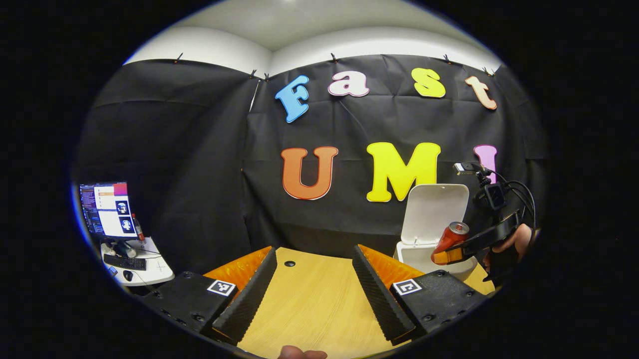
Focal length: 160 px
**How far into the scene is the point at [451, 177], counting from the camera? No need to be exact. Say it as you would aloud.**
five hundred eighty-four millimetres

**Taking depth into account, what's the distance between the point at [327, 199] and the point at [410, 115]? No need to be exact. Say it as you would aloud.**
six hundred seventy-three millimetres

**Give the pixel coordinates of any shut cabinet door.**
shut cabinet door not found

